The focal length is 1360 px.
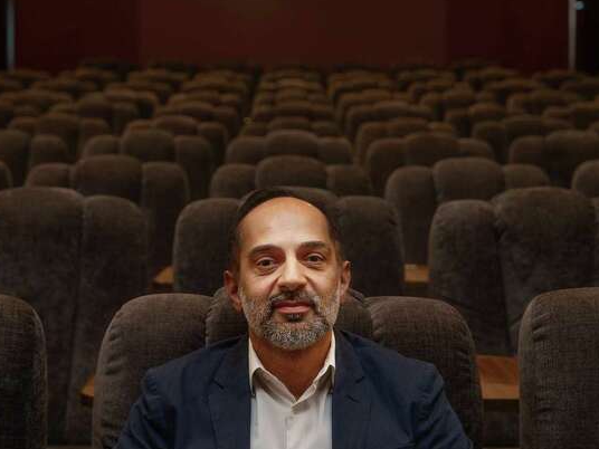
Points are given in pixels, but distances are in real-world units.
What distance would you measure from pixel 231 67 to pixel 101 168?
10918 millimetres

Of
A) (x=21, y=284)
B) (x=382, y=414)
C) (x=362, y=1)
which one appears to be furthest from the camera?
(x=362, y=1)

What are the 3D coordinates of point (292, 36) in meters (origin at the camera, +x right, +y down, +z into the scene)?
(-0.09, -2.45, 17.67)

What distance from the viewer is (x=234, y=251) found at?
7.39 ft

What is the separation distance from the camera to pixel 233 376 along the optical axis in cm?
214

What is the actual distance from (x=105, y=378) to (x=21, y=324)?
0.21 metres

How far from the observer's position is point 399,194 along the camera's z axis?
516 cm

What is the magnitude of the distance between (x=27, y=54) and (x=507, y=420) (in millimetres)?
15882

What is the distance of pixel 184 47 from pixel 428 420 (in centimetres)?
1582

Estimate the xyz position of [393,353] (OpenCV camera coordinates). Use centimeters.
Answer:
(15, 21, 220)

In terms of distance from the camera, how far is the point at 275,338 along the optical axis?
208 centimetres

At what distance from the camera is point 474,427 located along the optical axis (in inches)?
91.1

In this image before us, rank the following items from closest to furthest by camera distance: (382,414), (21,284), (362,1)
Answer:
(382,414)
(21,284)
(362,1)

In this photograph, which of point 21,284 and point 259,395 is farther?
point 21,284

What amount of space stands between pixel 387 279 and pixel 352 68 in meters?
12.2

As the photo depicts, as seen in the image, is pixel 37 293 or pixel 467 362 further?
pixel 37 293

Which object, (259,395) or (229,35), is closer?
(259,395)

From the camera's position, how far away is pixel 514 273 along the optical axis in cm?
398

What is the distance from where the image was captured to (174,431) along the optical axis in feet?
6.93

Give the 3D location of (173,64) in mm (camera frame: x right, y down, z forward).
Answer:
(-1472, -1878, 15894)

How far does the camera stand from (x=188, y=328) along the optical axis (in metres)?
2.36

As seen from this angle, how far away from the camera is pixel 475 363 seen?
2352 millimetres

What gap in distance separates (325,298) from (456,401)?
0.35 meters
